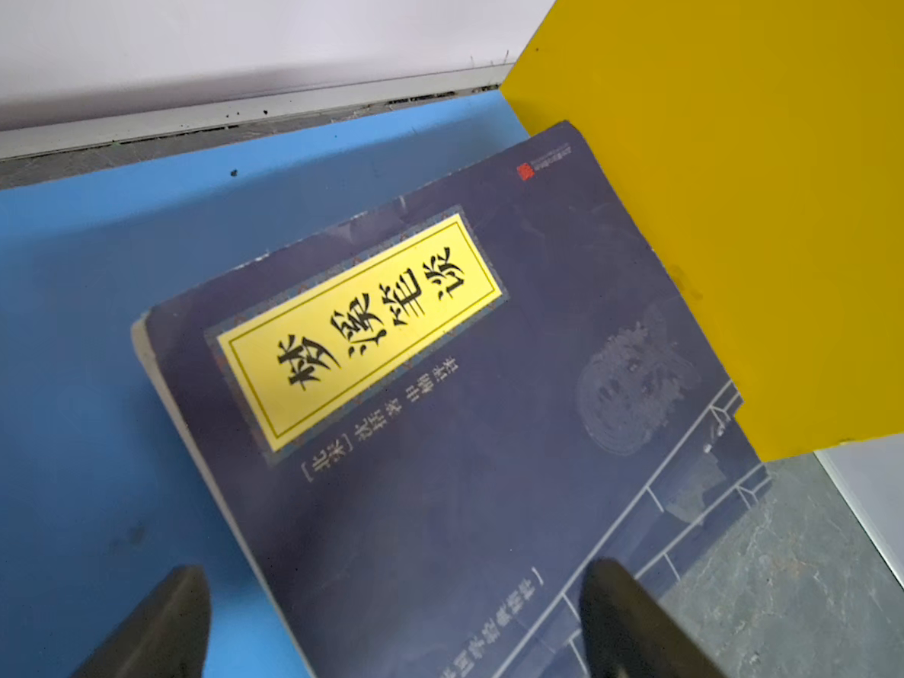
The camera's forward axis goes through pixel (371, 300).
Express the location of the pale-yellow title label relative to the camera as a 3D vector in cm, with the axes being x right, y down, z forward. (-1.8, 1.3, 13.5)
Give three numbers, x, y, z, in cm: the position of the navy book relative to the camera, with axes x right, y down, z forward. (2.0, 2.5, 15.1)
